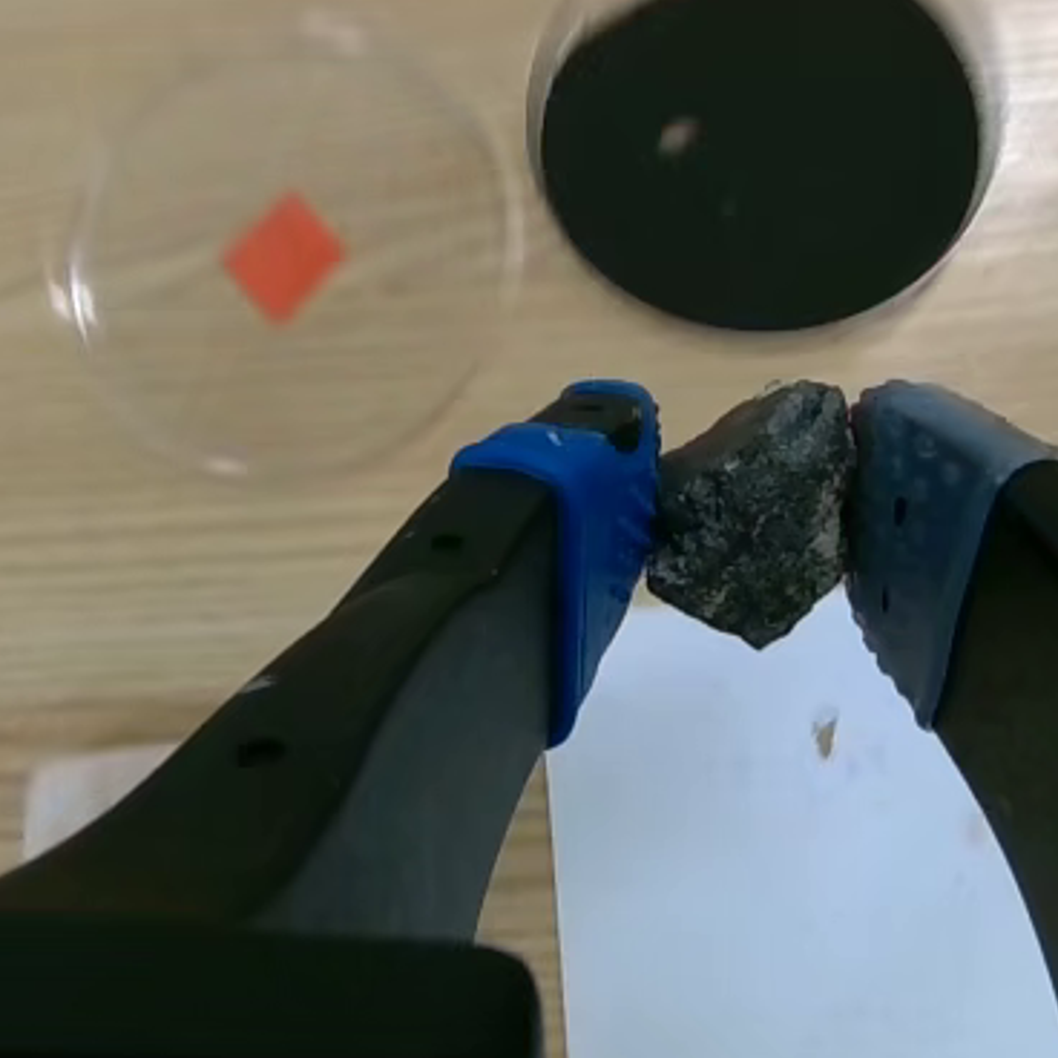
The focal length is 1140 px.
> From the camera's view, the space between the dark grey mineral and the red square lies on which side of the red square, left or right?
right
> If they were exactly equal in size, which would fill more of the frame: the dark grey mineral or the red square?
the dark grey mineral
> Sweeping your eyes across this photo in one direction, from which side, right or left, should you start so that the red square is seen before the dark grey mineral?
left
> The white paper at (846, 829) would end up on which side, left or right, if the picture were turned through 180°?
left
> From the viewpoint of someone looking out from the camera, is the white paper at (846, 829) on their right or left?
right
